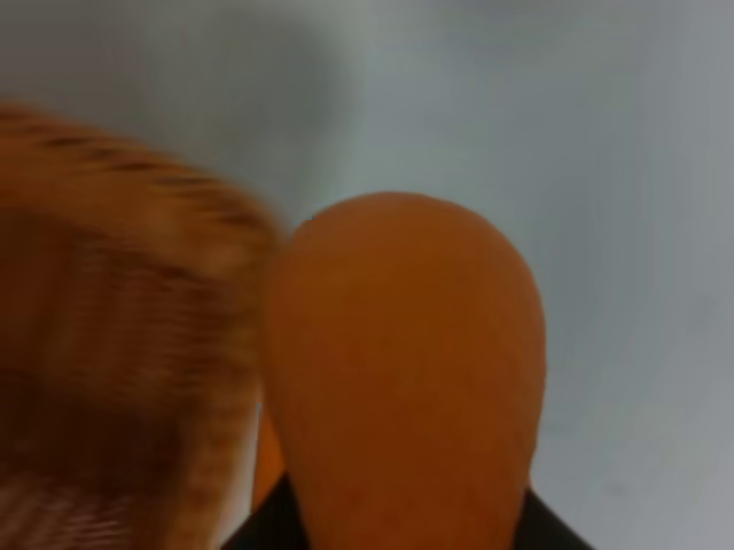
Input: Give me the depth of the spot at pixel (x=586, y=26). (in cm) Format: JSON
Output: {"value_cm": 32.2}
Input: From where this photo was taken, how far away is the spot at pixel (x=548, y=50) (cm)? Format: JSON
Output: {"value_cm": 32.2}
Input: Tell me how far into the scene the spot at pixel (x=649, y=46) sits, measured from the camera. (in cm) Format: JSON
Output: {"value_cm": 32.2}
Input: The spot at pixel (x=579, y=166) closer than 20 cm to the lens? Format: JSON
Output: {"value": false}
